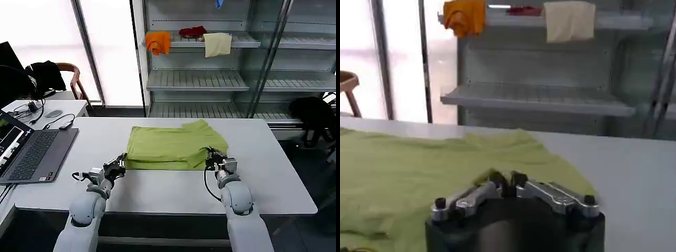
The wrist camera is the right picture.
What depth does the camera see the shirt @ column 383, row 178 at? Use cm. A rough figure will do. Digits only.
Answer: 33
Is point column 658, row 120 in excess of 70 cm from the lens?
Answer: yep
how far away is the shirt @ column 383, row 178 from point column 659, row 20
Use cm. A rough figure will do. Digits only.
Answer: 109
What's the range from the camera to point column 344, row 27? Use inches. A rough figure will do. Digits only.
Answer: 67
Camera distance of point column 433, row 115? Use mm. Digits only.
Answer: 1797
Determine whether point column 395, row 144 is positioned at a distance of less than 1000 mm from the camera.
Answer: yep
